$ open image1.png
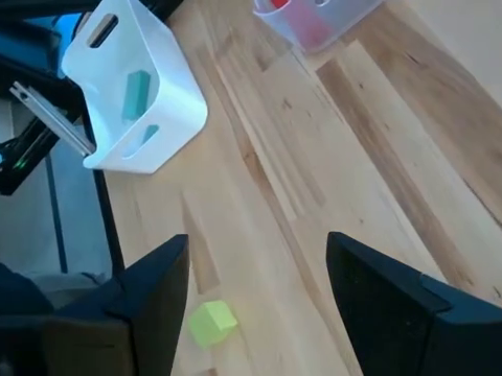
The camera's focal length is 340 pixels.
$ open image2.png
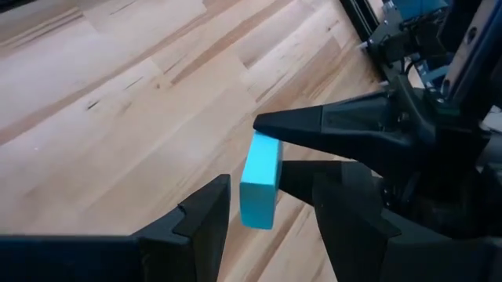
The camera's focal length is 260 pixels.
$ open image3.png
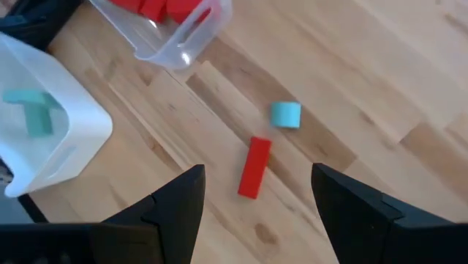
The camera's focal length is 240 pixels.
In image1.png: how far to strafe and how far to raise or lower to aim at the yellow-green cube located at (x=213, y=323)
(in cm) left 2.5 cm, down 16.3 cm
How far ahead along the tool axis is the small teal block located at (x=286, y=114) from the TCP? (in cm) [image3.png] about 18.4 cm
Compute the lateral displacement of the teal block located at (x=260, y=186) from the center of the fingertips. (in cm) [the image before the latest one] left 0.7 cm
